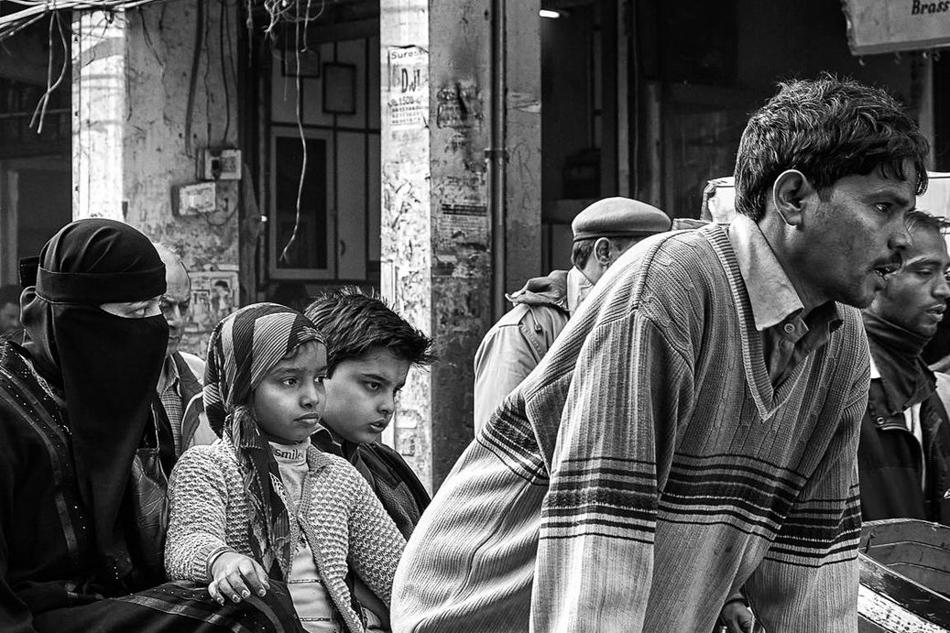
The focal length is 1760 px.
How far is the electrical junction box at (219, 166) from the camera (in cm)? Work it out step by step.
Edges: (201, 164), (243, 164)
True span ≈ 24.0 cm
Span in the image = 243 − 201 = 42 px
Distance from the camera = focal length × true span ÷ span in the image = 1760 × 24.0 ÷ 42 = 1005.7 cm
